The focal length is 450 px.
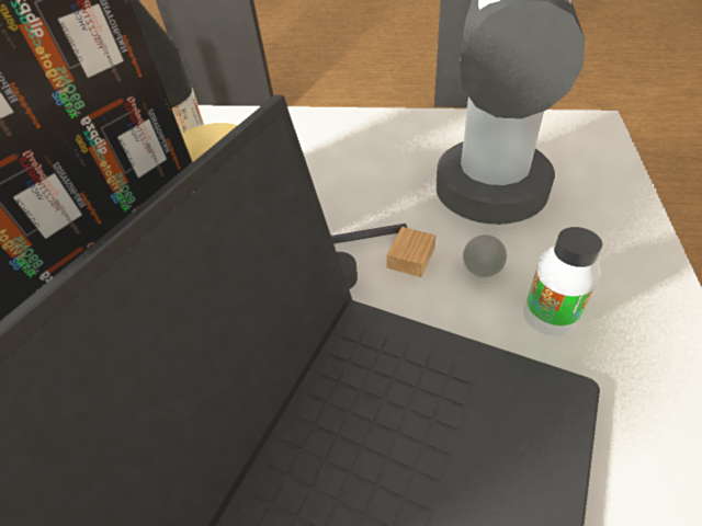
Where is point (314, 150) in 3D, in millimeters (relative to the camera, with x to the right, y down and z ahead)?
(-50, -152, 603)

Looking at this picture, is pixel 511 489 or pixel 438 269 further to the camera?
pixel 438 269

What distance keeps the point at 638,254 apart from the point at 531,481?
0.262 meters

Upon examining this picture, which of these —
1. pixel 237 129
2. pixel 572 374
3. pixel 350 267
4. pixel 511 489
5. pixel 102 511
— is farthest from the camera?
pixel 350 267

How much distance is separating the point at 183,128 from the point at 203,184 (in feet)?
0.673

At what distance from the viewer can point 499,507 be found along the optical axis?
0.278 meters

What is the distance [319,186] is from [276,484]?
13.65 inches

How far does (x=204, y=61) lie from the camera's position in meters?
2.013

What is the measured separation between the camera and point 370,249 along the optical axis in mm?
463

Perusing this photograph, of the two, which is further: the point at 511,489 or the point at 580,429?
the point at 580,429

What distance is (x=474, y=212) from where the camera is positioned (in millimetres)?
467

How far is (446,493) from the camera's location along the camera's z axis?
28.6cm

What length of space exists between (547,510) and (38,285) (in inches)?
12.66

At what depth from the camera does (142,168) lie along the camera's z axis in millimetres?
263

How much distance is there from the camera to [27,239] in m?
0.223

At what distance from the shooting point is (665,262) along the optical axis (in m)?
0.420

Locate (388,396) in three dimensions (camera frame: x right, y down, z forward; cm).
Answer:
(2.8, 10.0, 33.4)

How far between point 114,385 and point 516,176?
405mm

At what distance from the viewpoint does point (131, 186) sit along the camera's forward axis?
26.1 centimetres

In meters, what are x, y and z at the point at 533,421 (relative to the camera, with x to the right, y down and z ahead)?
(0.129, 0.112, 0.314)

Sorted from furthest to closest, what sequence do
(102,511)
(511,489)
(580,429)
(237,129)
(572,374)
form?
(572,374), (580,429), (511,489), (237,129), (102,511)

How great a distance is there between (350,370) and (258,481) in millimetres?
102
